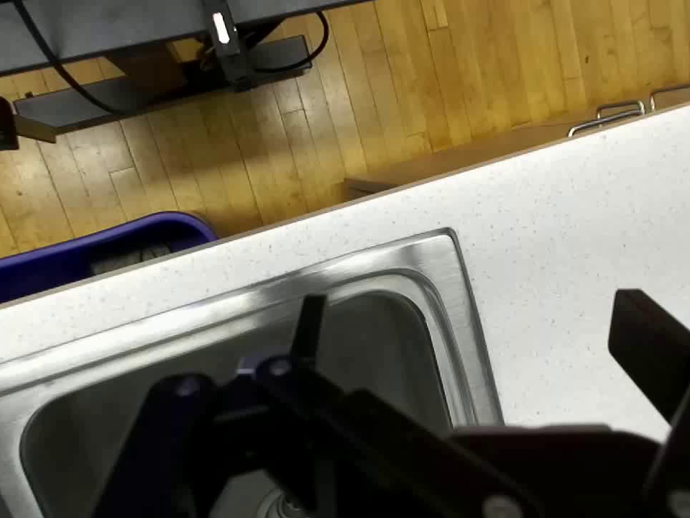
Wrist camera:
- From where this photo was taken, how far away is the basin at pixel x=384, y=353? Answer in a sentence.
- Along the camera's viewing axis, the basin at pixel x=384, y=353 is 60.6 cm out.
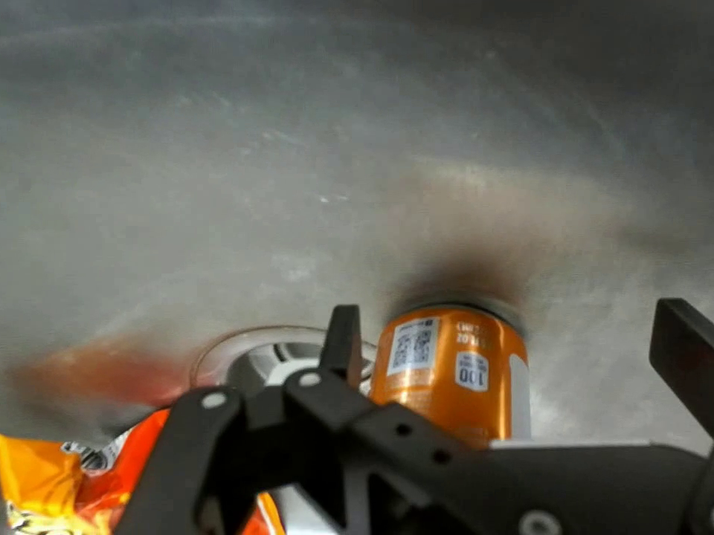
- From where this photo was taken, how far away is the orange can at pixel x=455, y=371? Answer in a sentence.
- Along the camera's viewing axis, the orange can at pixel x=455, y=371 is 17.0 cm out.
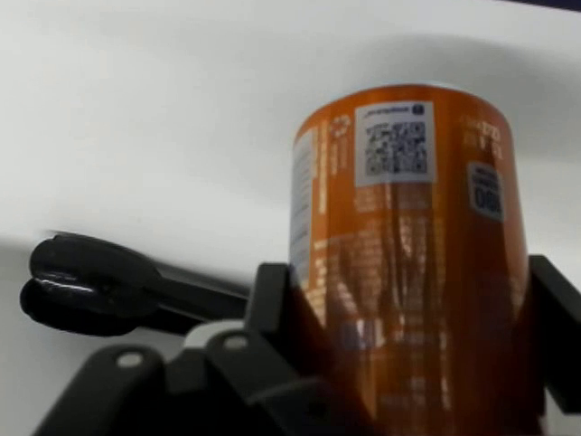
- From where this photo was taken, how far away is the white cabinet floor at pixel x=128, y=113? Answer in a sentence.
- Along the camera's viewing axis, the white cabinet floor at pixel x=128, y=113 is 24.3 cm out.
